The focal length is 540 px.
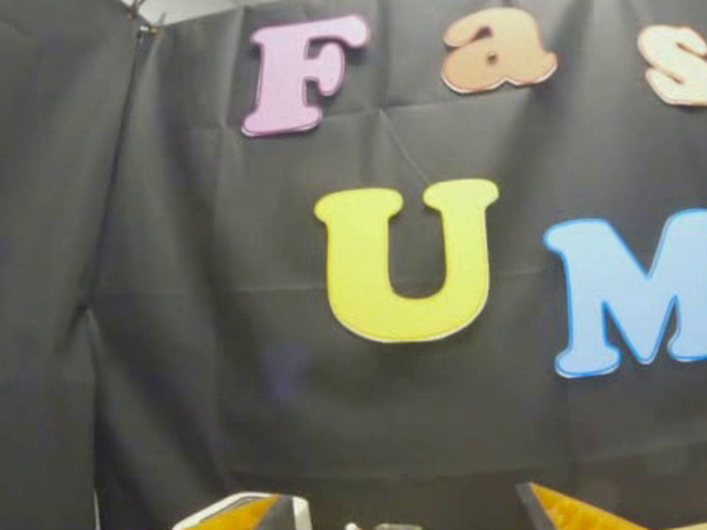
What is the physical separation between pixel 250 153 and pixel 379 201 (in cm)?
33.5

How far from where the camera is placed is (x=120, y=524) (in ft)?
3.244

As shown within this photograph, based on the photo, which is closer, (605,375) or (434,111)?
(605,375)

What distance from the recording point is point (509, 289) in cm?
94.7

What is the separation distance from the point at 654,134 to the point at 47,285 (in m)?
1.337

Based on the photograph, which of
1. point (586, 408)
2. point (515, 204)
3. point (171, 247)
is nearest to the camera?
point (586, 408)

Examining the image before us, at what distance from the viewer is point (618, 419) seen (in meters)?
0.854

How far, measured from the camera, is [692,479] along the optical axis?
2.579 feet

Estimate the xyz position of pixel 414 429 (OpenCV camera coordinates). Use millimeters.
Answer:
(107, 346, 930)

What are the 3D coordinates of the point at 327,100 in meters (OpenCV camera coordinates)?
(-0.066, -0.424, 1.155)

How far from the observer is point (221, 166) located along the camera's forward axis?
1.157m

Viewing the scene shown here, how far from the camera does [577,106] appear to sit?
3.315ft

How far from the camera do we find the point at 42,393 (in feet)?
3.040

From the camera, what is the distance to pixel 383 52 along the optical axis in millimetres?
1170

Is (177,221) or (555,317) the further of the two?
(177,221)

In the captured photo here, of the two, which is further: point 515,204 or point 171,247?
point 171,247

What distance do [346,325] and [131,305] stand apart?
0.486 m

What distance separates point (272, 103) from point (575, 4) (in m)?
0.810

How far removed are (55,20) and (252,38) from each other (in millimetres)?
543

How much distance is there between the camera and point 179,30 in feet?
4.439

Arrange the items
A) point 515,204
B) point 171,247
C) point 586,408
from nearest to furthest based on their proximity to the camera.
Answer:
point 586,408, point 515,204, point 171,247

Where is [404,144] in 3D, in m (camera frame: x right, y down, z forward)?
(0.105, -0.284, 1.075)

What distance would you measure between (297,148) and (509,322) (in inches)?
24.00
